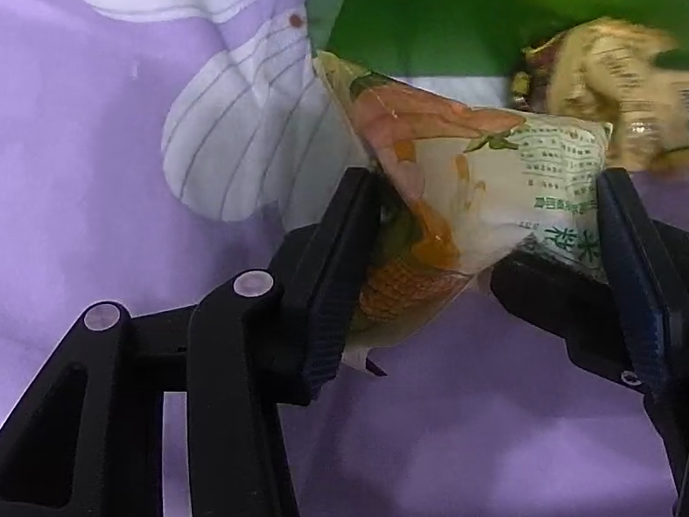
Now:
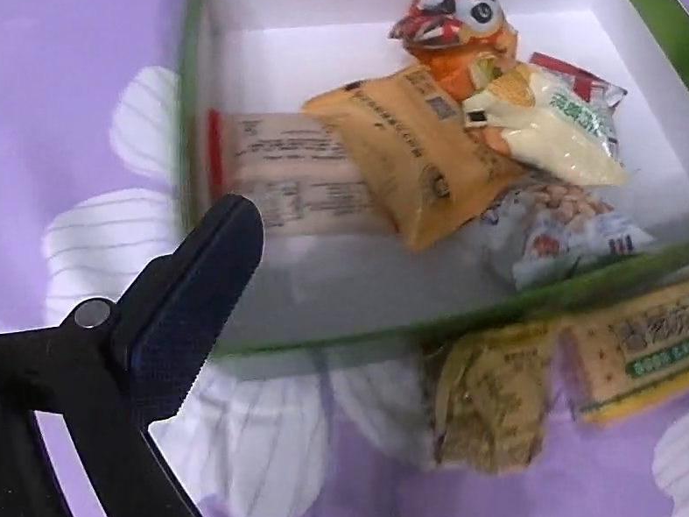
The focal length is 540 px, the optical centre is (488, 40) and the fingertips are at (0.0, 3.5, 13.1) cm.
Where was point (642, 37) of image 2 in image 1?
out of view
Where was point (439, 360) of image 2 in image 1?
[551, 48]
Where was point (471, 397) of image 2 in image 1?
[590, 77]
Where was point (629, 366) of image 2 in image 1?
out of view
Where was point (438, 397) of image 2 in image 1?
[554, 80]
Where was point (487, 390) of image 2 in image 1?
[610, 69]
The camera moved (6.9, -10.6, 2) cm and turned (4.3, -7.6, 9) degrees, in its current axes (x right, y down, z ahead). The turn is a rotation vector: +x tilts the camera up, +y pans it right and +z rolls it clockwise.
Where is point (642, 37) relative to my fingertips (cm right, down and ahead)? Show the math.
Match in image 1: out of view, so can't triangulate
Depth by eye ≈ 34.3 cm
Right of the camera ≈ 10.0 cm
Down from the camera ≈ -0.2 cm
From the fingertips = (right, down, depth) - fingertips = (10.0, -0.2, 34.3) - (0.0, 3.5, 13.1) = (10.0, -3.7, 21.2) cm
If I closed now, would that point be between the fingertips? no
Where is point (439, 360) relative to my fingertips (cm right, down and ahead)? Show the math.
Match in image 1: (551, 48)
Lens distortion: too large to triangulate
Depth by eye ≈ 17.4 cm
Right of the camera ≈ -1.8 cm
Down from the camera ≈ 11.8 cm
From the fingertips = (right, down, depth) - fingertips = (-1.8, 11.8, 17.4) - (0.0, 3.5, 13.1) = (-1.8, 8.3, 4.3) cm
If I closed now, would that point be between the fingertips? no
